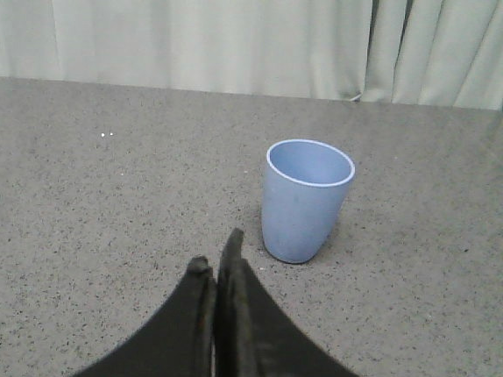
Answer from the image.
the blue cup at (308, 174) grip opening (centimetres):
7.0
